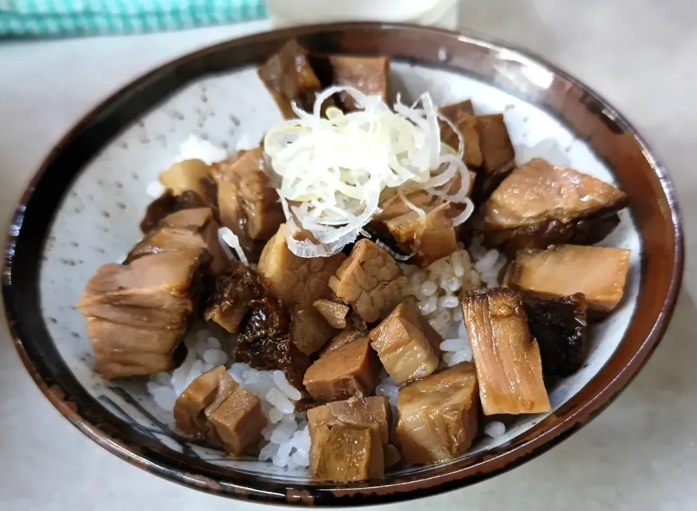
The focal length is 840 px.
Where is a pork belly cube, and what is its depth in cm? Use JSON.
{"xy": [550, 207], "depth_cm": 21.3}
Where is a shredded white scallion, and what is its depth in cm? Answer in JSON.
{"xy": [358, 165], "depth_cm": 21.9}
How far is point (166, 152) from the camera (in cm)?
25.3
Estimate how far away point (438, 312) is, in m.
0.217
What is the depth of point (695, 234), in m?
0.246
